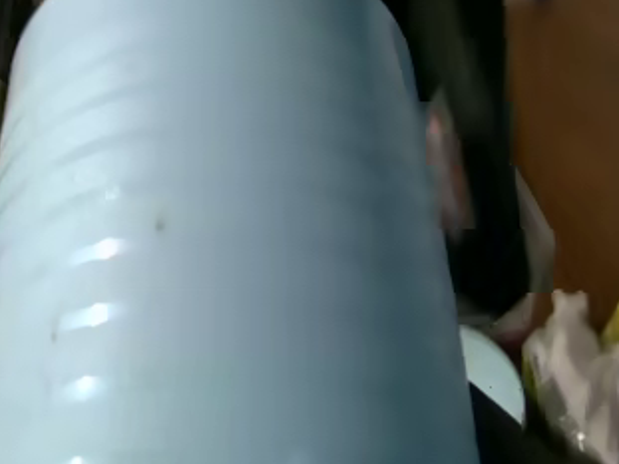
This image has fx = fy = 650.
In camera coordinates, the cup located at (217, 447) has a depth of 5.8 centimeters.
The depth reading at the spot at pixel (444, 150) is 12.0 centimeters.
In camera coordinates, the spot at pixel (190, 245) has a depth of 6.5 centimeters.
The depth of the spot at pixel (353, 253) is 7.2 centimeters.
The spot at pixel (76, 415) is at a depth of 5.9 centimeters.
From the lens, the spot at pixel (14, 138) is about 8.3 centimeters away.
